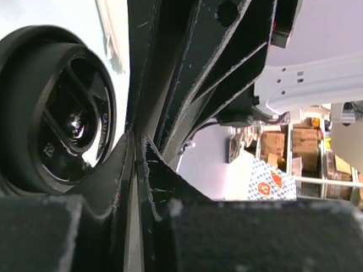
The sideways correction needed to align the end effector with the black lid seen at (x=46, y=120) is 1.4 in to the left.
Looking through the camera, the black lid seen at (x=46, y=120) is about 5.3 in away.
